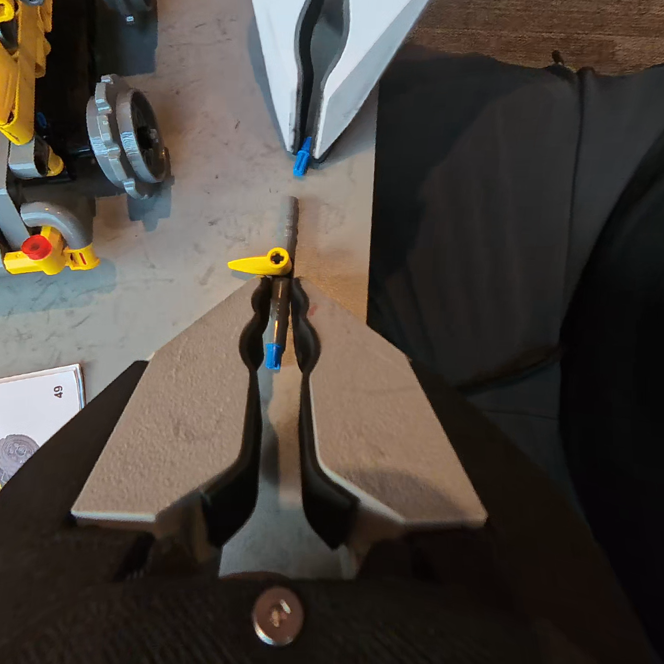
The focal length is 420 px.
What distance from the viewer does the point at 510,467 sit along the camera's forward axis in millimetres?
77

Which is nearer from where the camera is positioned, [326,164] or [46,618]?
[46,618]

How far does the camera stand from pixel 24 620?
4.9 centimetres

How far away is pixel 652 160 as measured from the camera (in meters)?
0.266

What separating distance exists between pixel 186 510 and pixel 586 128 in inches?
12.47

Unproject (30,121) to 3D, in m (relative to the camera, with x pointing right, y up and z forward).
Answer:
(-0.091, 0.064, 0.114)

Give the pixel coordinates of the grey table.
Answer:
(215,124)

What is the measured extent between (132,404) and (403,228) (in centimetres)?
22.4

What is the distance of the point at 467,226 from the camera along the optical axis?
0.269 m

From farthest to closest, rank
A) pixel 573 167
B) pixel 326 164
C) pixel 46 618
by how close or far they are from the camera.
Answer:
pixel 573 167 > pixel 326 164 > pixel 46 618

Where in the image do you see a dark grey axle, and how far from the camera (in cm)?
(287, 224), 15.6 cm

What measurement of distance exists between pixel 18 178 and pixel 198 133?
71 millimetres

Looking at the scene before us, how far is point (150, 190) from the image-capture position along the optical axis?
0.487ft

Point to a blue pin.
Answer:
(272, 354)

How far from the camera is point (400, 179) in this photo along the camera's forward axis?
0.274 m

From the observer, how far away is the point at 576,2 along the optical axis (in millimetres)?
1049

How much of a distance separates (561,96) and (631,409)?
0.199m

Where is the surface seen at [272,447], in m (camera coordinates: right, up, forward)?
(-0.021, -0.038, 0.142)

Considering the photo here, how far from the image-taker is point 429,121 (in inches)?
11.04
